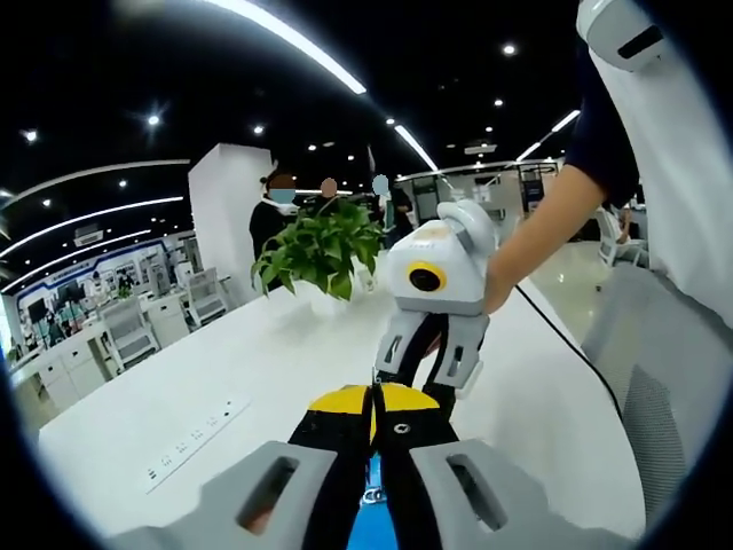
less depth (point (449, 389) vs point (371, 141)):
point (449, 389)
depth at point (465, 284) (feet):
0.5
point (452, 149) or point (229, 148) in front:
point (229, 148)
